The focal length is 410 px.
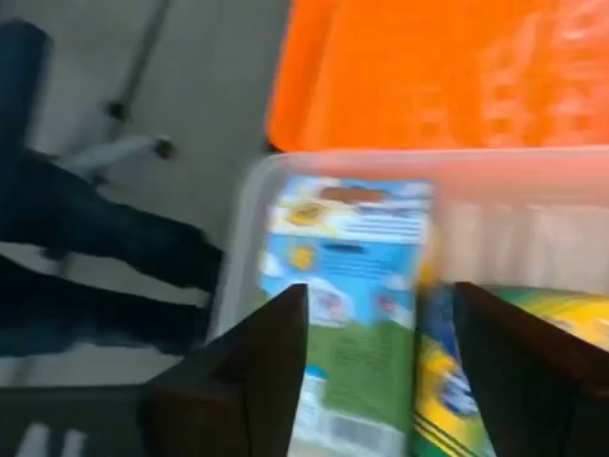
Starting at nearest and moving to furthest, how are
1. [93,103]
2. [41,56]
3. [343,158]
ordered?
[343,158] → [41,56] → [93,103]

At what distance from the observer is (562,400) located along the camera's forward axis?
0.057 meters

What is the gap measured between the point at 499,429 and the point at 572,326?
0.079 meters

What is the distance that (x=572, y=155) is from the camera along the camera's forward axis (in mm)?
150

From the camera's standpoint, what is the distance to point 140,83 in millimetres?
1699

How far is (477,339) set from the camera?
0.282 ft

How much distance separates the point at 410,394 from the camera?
0.491 feet

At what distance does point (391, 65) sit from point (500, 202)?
9.5cm

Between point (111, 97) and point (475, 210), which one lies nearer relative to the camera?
point (475, 210)

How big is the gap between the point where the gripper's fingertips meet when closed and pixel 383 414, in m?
0.067

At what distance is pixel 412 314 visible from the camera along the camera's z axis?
0.154 metres

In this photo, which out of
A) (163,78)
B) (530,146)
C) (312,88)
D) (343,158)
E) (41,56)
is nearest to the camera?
(530,146)

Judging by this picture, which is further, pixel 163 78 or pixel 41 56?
pixel 163 78

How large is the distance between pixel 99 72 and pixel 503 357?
2.120m

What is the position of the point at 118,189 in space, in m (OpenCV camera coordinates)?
(-0.675, -0.142, 1.577)

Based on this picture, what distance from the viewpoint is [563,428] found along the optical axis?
57mm

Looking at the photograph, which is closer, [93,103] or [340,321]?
[340,321]

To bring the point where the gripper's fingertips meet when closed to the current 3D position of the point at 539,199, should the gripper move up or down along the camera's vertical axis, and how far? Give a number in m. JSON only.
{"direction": "up", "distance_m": 0.030}

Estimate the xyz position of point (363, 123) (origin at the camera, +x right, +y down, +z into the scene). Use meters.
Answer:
(0.031, -0.053, 0.208)

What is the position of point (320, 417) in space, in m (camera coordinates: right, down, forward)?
(0.007, 0.076, 0.166)

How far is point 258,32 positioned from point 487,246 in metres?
1.482

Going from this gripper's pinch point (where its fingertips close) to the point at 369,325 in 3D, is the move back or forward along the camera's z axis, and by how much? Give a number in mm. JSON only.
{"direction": "forward", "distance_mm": 54}

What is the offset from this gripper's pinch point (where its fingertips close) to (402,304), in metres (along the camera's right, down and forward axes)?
(0.016, 0.011, 0.048)

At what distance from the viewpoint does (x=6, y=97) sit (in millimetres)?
1085

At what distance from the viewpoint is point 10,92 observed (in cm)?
109.1

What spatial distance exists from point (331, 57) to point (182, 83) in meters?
1.492

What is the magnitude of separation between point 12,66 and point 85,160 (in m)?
0.475
